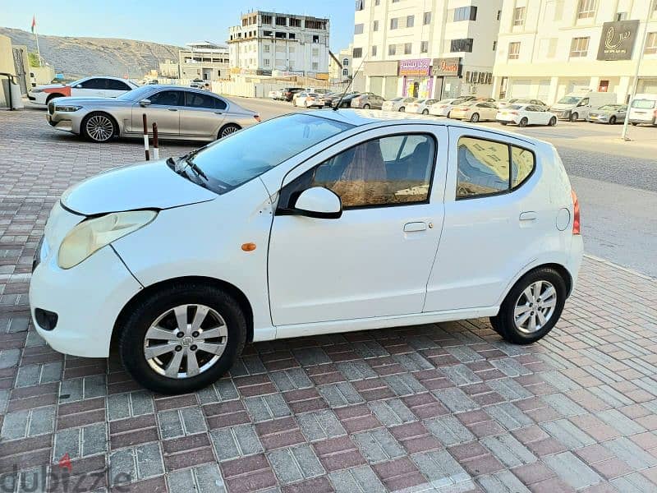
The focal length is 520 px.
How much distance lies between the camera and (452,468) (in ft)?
9.05

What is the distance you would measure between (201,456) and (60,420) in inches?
33.3

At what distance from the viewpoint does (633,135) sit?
92.0 ft

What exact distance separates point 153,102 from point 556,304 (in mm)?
11809

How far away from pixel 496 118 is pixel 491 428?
3310cm

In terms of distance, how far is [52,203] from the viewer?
7.18 metres

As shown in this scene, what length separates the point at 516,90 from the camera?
53.0 metres

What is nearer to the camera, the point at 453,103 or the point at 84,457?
the point at 84,457

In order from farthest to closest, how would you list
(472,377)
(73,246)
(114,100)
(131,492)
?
(114,100) > (472,377) > (73,246) > (131,492)

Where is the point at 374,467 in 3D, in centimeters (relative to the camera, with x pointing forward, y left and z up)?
(272, -24, -115)

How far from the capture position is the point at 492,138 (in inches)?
155

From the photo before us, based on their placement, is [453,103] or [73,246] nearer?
[73,246]

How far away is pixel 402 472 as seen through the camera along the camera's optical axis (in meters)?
2.70

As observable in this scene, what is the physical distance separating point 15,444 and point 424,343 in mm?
2800

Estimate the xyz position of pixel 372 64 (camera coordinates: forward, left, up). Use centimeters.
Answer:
(6831, -575, 2381)

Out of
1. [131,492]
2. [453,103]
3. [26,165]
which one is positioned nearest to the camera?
[131,492]

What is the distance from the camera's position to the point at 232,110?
14.1 m

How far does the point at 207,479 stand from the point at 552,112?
3940 cm

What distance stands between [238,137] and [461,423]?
8.83 feet

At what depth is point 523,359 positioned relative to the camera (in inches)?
158

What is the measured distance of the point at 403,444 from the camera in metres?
2.92

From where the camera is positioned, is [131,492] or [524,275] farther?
[524,275]

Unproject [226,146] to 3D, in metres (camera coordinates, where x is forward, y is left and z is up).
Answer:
(4.10, 0.80, 0.78)
